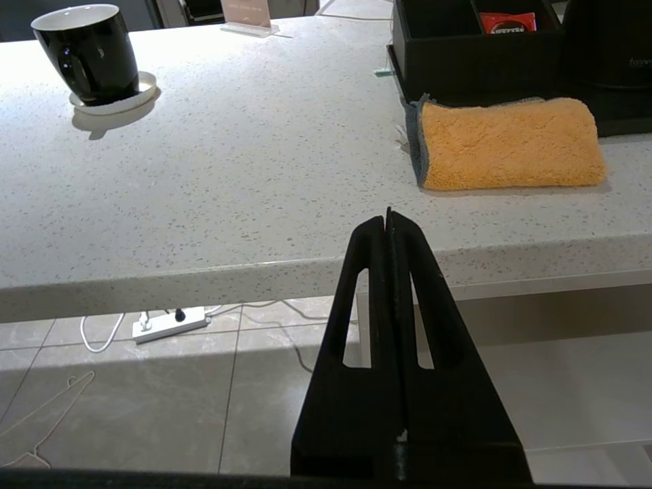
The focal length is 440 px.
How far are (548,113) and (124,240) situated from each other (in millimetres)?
374

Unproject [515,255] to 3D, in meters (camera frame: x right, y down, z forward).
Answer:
(0.137, 0.008, 0.309)

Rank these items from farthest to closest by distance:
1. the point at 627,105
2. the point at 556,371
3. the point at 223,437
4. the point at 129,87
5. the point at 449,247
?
1. the point at 223,437
2. the point at 556,371
3. the point at 129,87
4. the point at 627,105
5. the point at 449,247

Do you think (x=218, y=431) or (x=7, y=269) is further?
(x=218, y=431)

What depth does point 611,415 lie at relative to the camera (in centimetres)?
58.6

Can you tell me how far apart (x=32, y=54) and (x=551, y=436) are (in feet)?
3.192

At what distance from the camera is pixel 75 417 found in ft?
3.891

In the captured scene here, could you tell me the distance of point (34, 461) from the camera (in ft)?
3.683

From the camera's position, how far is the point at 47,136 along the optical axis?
495 mm

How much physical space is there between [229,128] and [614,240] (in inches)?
14.65

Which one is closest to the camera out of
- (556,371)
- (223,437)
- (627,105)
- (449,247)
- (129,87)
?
(449,247)

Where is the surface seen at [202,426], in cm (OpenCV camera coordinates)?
(-31.6, 46.8, 113.0)

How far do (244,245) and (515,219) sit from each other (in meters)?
0.207

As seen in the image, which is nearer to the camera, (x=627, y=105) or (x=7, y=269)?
(x=7, y=269)

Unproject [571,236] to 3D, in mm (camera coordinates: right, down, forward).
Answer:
(177, -6, 303)

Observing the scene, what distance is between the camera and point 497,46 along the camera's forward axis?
0.440 metres

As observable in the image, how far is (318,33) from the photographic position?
26.29 inches

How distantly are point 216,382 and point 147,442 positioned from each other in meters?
0.216

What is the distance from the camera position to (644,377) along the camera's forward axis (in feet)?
2.021

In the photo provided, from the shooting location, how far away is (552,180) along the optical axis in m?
0.342

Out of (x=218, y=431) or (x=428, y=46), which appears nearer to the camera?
(x=428, y=46)

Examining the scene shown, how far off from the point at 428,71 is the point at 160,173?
290 mm

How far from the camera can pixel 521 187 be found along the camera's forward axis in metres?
0.352
